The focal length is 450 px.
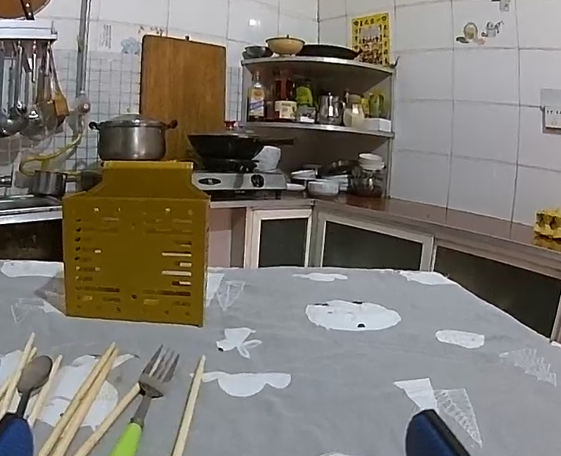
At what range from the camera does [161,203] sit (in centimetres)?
43.6

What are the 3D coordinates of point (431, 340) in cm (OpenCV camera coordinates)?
(16.4, 11.5, 45.5)

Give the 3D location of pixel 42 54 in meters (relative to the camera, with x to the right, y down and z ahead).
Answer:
(-0.889, -0.703, 1.492)

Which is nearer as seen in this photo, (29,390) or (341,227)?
(29,390)

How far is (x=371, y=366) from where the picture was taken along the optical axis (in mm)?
385

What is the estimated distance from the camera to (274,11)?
7.410ft

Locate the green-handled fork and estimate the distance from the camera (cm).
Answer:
(135,438), 24.3 cm

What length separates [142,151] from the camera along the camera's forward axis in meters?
1.484

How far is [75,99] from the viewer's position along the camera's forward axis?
1631 mm

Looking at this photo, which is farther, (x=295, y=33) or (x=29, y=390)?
(x=295, y=33)

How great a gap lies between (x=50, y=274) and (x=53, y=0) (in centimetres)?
151.3

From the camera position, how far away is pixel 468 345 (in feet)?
1.449

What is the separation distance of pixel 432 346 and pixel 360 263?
4.066 ft

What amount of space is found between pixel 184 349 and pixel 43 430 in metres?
0.167

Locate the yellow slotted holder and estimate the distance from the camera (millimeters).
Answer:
(135, 261), 441 millimeters

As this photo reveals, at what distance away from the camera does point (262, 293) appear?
557 millimetres

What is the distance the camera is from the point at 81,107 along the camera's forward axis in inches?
63.25

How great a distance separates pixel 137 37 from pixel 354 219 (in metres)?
1.198

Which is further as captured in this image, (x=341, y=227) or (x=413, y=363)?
(x=341, y=227)

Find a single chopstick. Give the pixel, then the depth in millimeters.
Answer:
(177, 453), 238 millimeters
